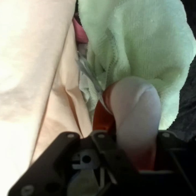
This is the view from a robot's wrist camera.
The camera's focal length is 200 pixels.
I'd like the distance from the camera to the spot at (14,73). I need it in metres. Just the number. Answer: 0.196
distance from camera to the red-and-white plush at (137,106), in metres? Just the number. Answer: 0.124
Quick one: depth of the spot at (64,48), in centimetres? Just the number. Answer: 20.7
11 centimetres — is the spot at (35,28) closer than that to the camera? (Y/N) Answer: N
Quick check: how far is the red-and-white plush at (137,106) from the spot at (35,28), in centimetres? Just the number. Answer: 13.0
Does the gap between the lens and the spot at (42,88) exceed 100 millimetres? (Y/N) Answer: Y
